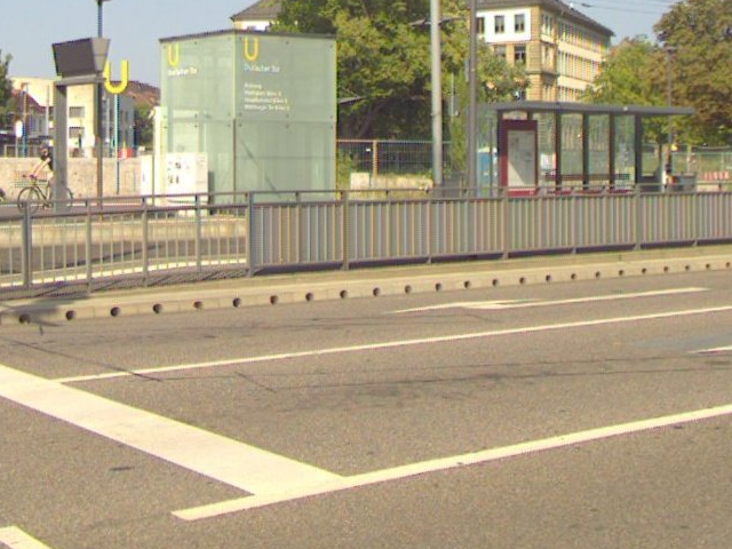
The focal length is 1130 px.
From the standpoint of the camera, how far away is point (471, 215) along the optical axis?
1558cm

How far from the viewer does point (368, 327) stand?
971 centimetres

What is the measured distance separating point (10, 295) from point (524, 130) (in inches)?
927

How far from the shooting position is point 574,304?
1195 centimetres

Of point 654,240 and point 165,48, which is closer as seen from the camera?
point 654,240

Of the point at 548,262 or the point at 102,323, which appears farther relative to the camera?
the point at 548,262

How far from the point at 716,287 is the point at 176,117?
16508mm

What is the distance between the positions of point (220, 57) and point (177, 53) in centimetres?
151

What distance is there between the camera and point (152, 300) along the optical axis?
1153 cm

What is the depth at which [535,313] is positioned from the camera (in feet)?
35.6

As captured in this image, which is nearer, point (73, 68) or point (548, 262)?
point (548, 262)

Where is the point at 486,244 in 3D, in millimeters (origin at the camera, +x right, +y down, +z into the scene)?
(1617, -434, 16449)

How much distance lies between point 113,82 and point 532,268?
23514 millimetres

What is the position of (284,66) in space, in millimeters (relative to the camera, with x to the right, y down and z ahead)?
(-1963, -4805, 27117)

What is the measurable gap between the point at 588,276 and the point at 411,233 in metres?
2.21

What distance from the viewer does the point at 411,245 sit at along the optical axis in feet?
48.4

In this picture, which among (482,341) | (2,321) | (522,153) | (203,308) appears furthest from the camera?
(522,153)

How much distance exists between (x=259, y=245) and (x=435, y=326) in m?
3.77

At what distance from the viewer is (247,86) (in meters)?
26.1

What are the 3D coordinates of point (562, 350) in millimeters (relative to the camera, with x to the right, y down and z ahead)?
(1352, 502, 8651)

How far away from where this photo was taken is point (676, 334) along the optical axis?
9618 millimetres

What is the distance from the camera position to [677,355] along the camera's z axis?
861 cm

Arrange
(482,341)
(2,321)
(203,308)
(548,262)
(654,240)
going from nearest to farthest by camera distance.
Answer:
(482,341) → (2,321) → (203,308) → (548,262) → (654,240)
